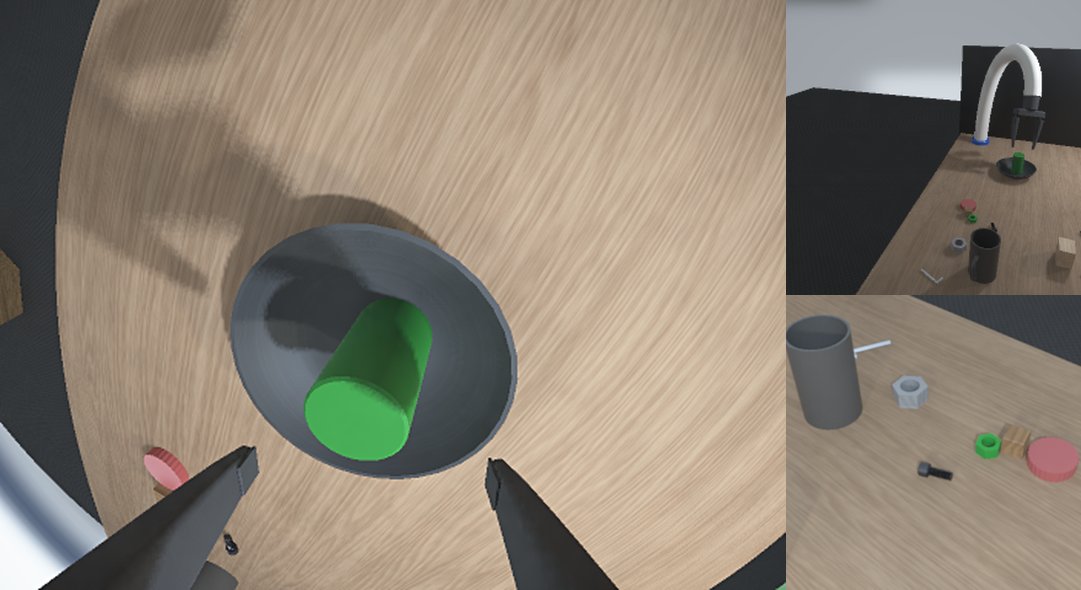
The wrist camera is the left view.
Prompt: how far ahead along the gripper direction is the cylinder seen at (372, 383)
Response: ~2.1cm

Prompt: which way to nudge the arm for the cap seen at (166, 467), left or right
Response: Left

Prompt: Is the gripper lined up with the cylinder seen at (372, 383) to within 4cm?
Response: Yes

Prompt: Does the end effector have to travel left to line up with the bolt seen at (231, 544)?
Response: Yes

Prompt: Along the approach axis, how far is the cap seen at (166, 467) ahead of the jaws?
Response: ~18.1cm

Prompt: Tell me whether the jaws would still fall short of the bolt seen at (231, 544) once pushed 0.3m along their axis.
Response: No

